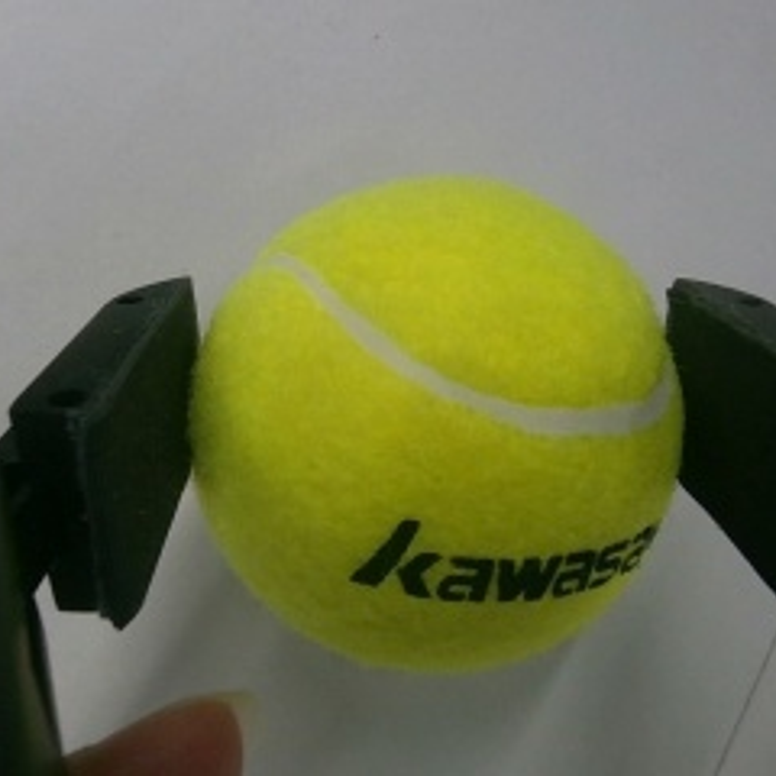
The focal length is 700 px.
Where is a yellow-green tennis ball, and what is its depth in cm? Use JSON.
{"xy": [434, 421], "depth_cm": 6.2}
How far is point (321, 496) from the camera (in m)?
0.066
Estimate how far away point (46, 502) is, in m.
0.073
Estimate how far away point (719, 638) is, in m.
0.129
